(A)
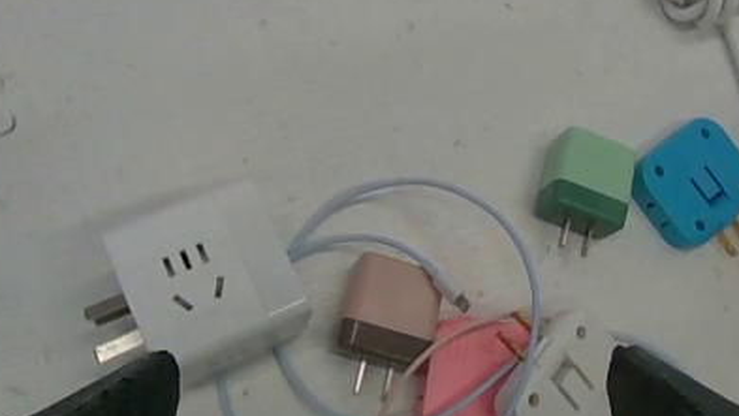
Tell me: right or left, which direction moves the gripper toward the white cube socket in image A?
left
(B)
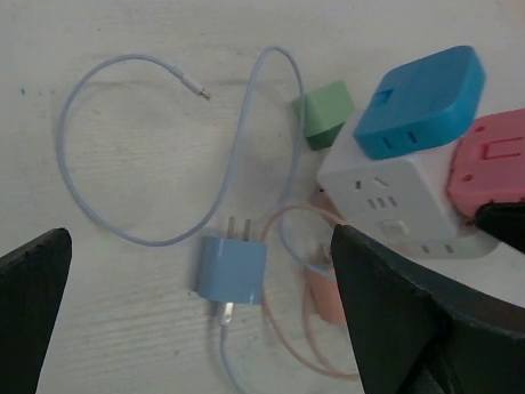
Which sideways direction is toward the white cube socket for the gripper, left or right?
right
